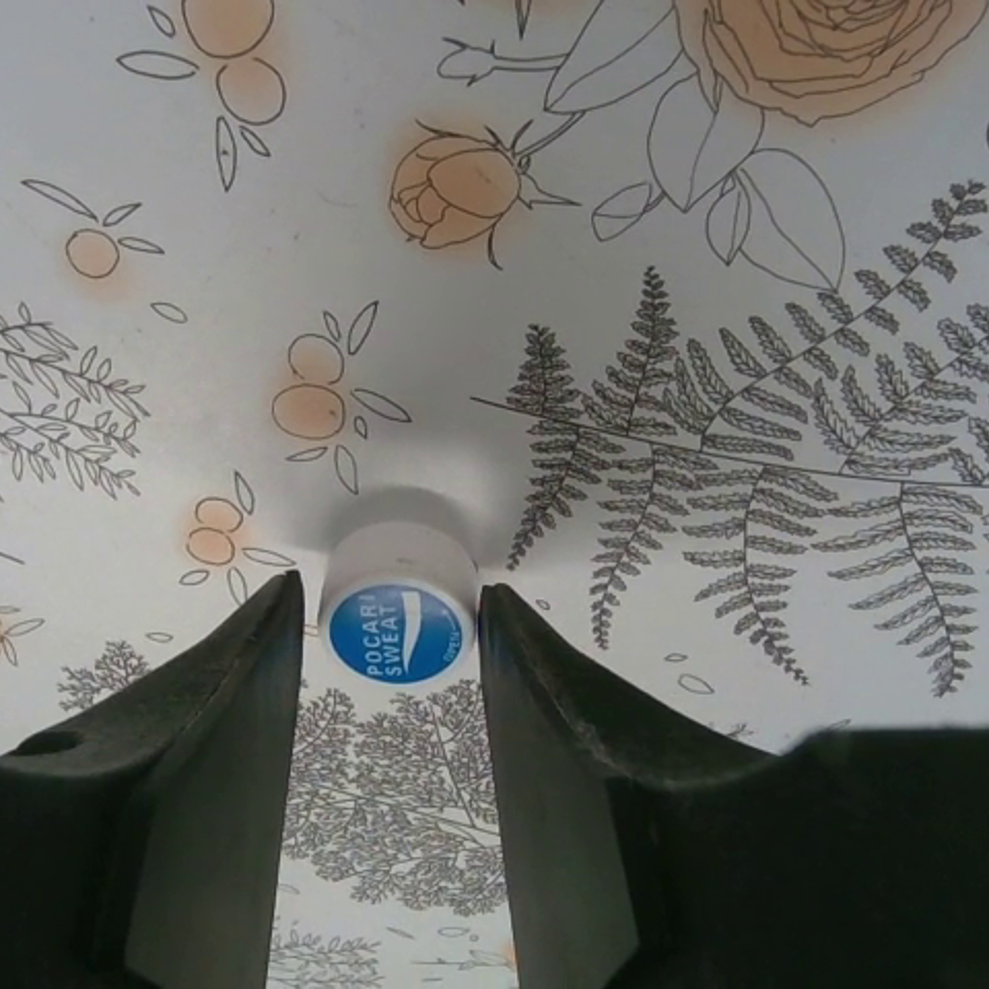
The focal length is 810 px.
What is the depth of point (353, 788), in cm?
19.7
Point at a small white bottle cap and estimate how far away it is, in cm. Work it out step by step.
Location: (402, 582)
Endpoints: (394, 682), (403, 522)
Span in the image = sqrt((403 - 394)**2 + (682 - 522)**2) = 160 px
Real span ~ 2.9 cm
Depth = focal length * real span / span in the image = 810 * 2.9 / 160 = 14.7 cm
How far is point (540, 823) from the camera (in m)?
0.083
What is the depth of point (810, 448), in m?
0.139
